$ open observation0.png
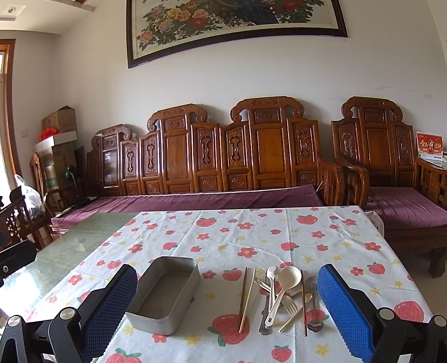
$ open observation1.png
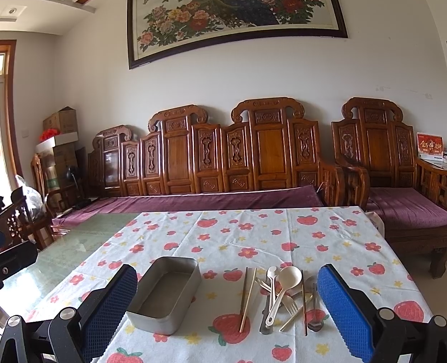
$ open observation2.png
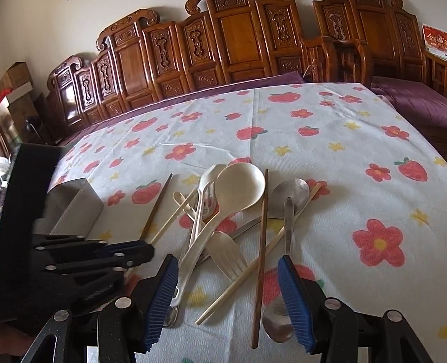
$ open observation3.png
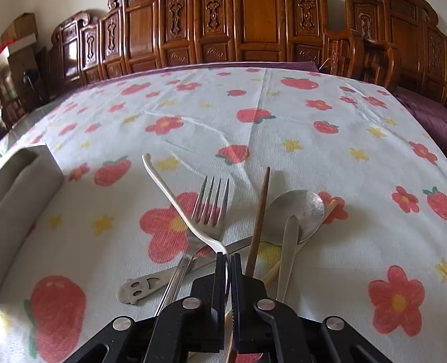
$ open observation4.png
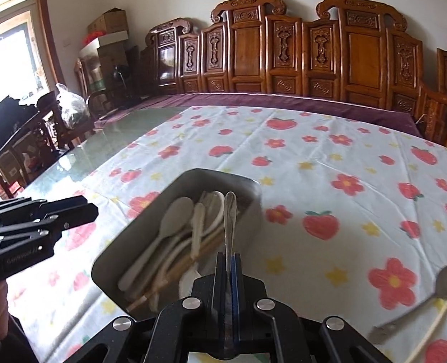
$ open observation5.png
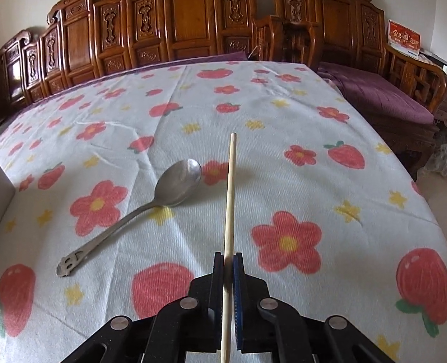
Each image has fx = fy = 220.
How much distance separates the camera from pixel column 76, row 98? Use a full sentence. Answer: The image puts pixel column 76, row 98 at a depth of 1.6 ft.
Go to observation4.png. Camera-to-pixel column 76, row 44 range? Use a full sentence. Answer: Pixel column 76, row 44 is at a depth of 4.9 ft.
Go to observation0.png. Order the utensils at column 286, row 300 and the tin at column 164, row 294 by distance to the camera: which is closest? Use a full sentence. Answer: Measured from the camera, the closer of the utensils at column 286, row 300 and the tin at column 164, row 294 is the utensils.
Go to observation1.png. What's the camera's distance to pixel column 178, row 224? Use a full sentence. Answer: The camera is separated from pixel column 178, row 224 by 2.8 ft.
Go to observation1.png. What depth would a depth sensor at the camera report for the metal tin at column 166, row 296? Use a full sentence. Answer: Seen from the camera, the metal tin at column 166, row 296 lies at a depth of 1.5 ft.
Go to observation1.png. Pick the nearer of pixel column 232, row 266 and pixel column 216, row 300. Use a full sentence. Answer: Of pixel column 232, row 266 and pixel column 216, row 300, the shallower in depth is pixel column 216, row 300.
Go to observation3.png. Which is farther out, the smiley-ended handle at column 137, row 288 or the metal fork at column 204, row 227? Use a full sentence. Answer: Between the smiley-ended handle at column 137, row 288 and the metal fork at column 204, row 227, the one lying at greater depth is the metal fork.
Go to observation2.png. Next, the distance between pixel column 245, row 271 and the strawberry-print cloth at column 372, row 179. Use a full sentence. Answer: The actual distance between pixel column 245, row 271 and the strawberry-print cloth at column 372, row 179 is close to 0.6 ft.
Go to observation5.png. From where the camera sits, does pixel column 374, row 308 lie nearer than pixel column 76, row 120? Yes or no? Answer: Yes
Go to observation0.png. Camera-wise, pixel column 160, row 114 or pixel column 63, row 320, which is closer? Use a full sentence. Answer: Looking at pixel column 160, row 114 and pixel column 63, row 320, the camera sits closer to pixel column 63, row 320.
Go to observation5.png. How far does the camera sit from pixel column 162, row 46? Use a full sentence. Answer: The camera is separated from pixel column 162, row 46 by 3.4 ft.
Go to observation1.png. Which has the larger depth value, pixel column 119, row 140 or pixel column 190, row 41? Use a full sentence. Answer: Depth comparison of pixel column 119, row 140 and pixel column 190, row 41: the farther is pixel column 119, row 140.
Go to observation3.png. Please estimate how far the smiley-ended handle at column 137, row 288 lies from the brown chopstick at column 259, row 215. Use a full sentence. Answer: The Euclidean distance from the smiley-ended handle at column 137, row 288 to the brown chopstick at column 259, row 215 measures 0.3 ft.
